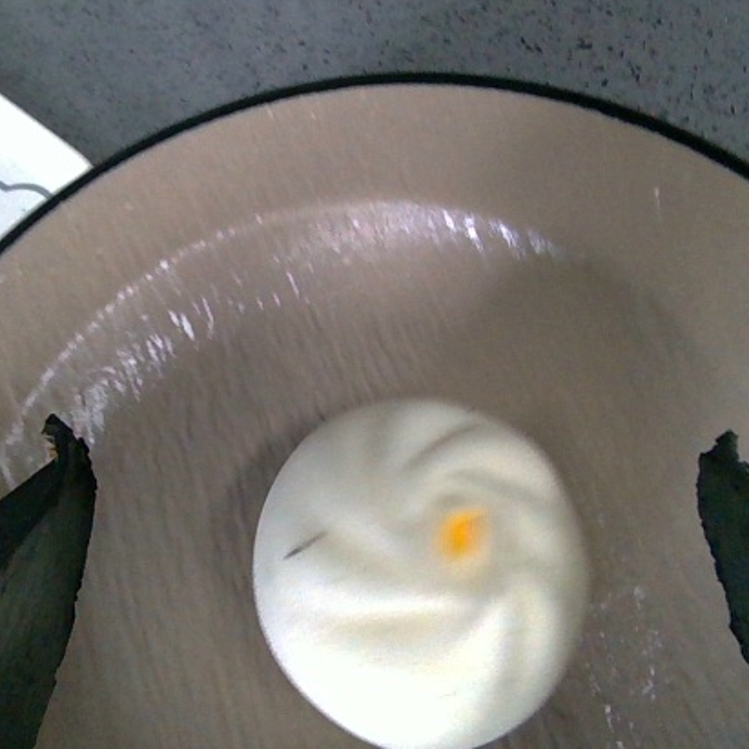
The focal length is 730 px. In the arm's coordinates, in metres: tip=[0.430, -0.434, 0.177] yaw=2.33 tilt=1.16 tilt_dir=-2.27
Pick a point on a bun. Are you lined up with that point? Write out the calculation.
Bun: pixel (420, 567)
Where the gripper would land if lowered straight down: (402, 522)
Gap right in the image ≈ 0.002 m
Gap up in the image ≈ -0.008 m
Image right, in the arm's axes = (cos(yaw), sin(yaw)) = (cos(2.33), sin(2.33)) = (-0.688, 0.725)
Image up, in the arm's axes = (-sin(yaw), cos(yaw)) = (-0.725, -0.688)
Move = gap right × image right + gap up × image up = 0.002 × (-0.688, 0.725) + (-0.008) × (-0.725, -0.688) = (0.004, 0.007) m
Goal = tip + move = (0.430, -0.434) + (0.004, 0.007) = (0.434, -0.427) m
Distance to move = √(0.004² + 0.007²) = 0.008 m
Lined up (within 0.02 m)? 0.008 < 0.02, so yes
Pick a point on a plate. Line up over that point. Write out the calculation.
Plate: pixel (285, 294)
Where the gripper would land if lowered straight down: (402, 522)
Gap right in the image ≈ -0.026 m
Gap up in the image ≈ 0.065 m
Image right, in the arm's axes = (cos(yaw), sin(yaw)) = (cos(2.33), sin(2.33)) = (-0.688, 0.725)
Image up, in the arm's axes = (-sin(yaw), cos(yaw)) = (-0.725, -0.688)
Move = gap right × image right + gap up × image up = -0.026 × (-0.688, 0.725) + 0.065 × (-0.725, -0.688) = (-0.029, -0.064) m
Goal = tip + move = (0.430, -0.434) + (-0.029, -0.064) = (0.401, -0.498) m
Distance to move = √((-0.029)² + (-0.064)²) = 0.070 m
Lined up to begin with (within 0.02 m)? 0.070 ≥ 0.02, so no
